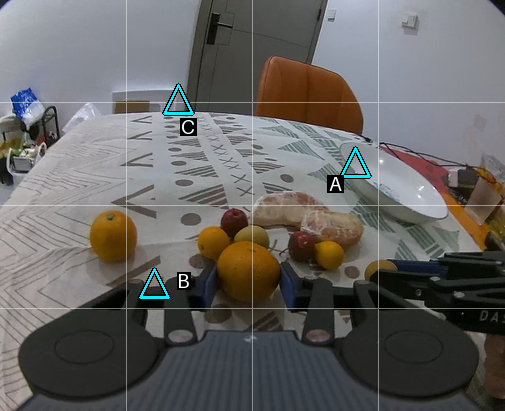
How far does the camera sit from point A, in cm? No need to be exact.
36 cm.

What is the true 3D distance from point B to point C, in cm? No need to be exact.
161 cm.

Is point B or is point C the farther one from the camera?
Point C.

